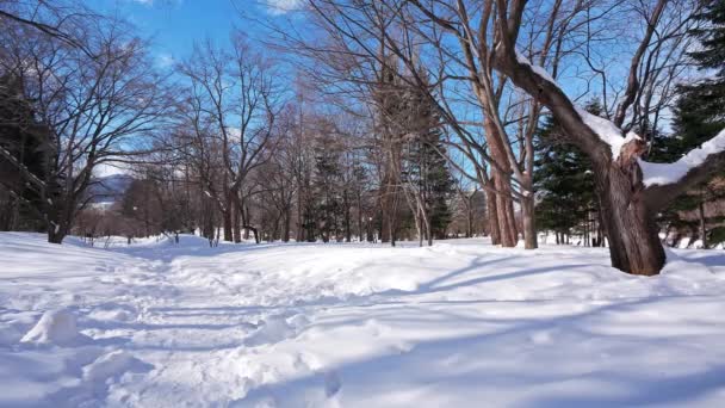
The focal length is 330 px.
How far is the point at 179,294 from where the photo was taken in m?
4.23

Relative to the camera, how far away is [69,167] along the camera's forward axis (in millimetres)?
10719

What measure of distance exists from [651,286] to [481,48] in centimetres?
417

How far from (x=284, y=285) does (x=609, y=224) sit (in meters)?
4.42

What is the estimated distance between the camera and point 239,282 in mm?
5133

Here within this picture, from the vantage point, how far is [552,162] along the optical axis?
66.0 feet

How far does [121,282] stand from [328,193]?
23.0 meters

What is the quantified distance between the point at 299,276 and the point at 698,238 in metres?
25.0

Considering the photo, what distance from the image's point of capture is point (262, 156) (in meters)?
21.2

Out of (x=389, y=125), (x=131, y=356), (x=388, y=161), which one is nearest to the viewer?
(x=131, y=356)

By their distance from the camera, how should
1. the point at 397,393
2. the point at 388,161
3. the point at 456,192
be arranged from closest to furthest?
1. the point at 397,393
2. the point at 388,161
3. the point at 456,192

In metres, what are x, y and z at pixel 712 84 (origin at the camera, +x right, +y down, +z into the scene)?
(14.16, -4.85, 13.22)

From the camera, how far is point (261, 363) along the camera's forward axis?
2.00m

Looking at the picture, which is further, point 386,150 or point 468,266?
point 386,150

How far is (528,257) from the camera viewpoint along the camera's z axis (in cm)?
486

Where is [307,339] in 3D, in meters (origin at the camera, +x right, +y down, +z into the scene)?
(-0.38, 0.94, 2.26)

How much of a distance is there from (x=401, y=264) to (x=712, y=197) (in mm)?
18915

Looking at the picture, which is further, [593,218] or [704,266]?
[593,218]

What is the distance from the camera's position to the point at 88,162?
10.9 meters

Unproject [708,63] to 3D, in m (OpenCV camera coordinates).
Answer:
(12.65, -5.12, 11.94)

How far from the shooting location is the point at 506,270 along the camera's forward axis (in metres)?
4.28

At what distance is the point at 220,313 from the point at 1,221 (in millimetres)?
30304

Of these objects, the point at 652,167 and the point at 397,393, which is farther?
the point at 652,167
